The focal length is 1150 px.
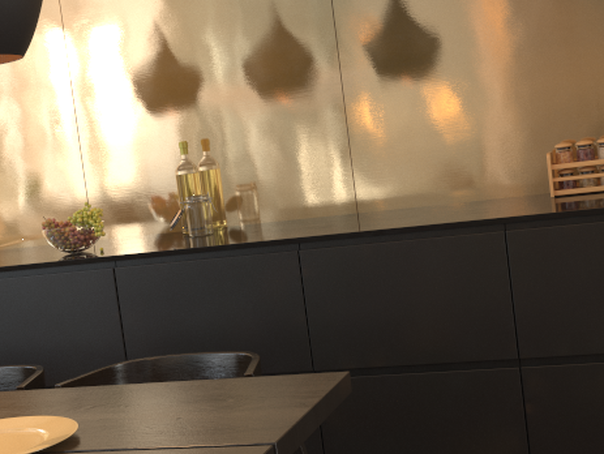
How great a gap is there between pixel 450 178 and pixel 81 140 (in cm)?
145

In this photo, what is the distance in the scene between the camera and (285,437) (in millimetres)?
2050

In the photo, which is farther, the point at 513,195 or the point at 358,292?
the point at 513,195

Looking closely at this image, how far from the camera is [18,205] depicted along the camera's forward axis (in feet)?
15.0

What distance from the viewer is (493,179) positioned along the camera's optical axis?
4047 mm

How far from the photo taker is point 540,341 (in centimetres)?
336

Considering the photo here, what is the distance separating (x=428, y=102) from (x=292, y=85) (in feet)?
1.65

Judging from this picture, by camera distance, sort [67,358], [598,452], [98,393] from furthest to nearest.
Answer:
[67,358], [598,452], [98,393]

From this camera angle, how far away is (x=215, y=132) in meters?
4.32

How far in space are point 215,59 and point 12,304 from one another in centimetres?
118

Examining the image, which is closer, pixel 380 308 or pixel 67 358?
pixel 380 308

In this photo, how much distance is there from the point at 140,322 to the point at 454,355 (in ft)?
3.34

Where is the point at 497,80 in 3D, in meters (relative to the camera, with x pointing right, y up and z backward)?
(0.67, 0.51, -4.01)

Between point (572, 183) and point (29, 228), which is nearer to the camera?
point (572, 183)

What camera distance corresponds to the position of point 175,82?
4.34 meters

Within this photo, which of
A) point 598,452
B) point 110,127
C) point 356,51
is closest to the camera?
point 598,452

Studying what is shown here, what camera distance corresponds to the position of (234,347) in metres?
3.64

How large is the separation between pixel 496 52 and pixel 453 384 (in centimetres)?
122

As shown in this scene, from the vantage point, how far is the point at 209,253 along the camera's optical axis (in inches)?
144

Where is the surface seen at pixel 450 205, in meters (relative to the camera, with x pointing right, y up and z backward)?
(0.51, 0.07, -4.02)

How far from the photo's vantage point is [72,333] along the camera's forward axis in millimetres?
3792

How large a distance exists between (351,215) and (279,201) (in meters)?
0.31

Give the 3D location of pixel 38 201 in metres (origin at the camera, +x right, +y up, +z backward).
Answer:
(-1.05, 0.10, -4.56)
